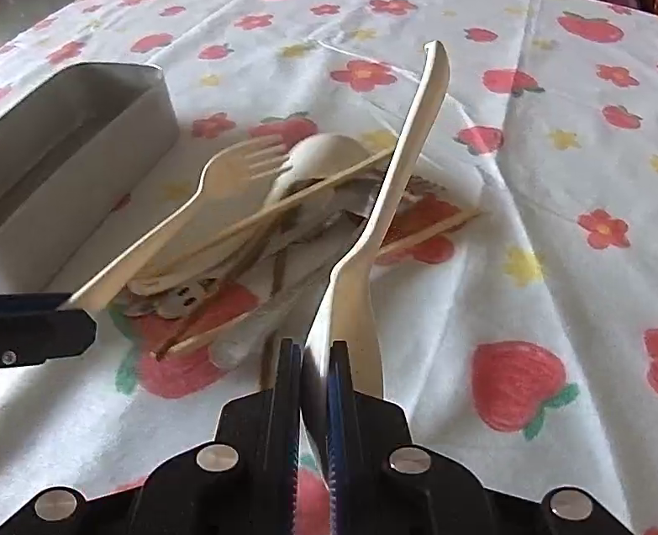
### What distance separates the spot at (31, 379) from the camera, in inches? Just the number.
9.4

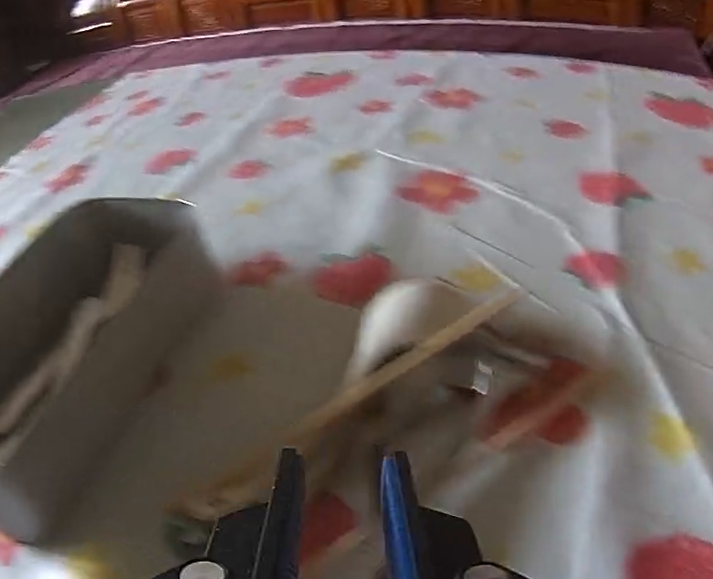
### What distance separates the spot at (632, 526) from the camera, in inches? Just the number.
7.5

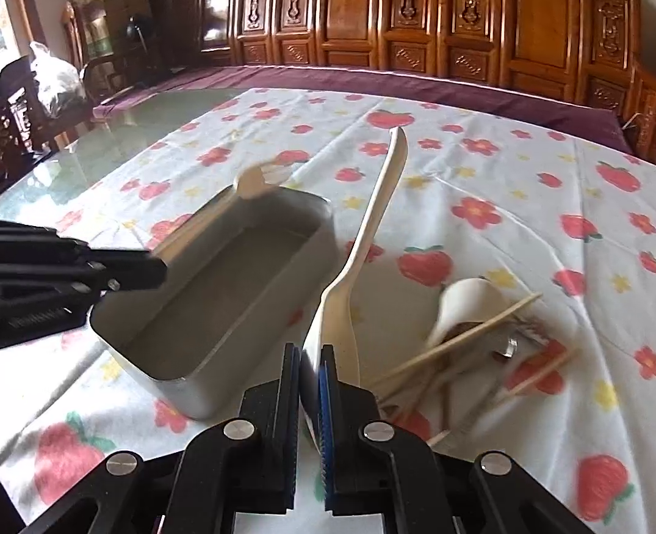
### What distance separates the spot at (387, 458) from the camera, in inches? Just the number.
2.9

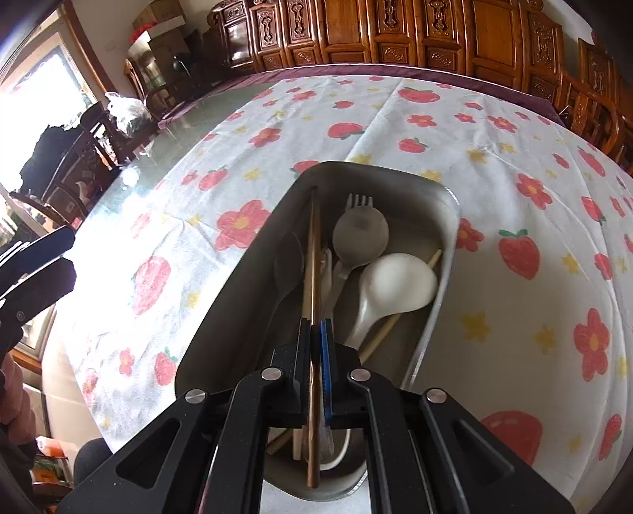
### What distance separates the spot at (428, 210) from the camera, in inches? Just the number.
6.6

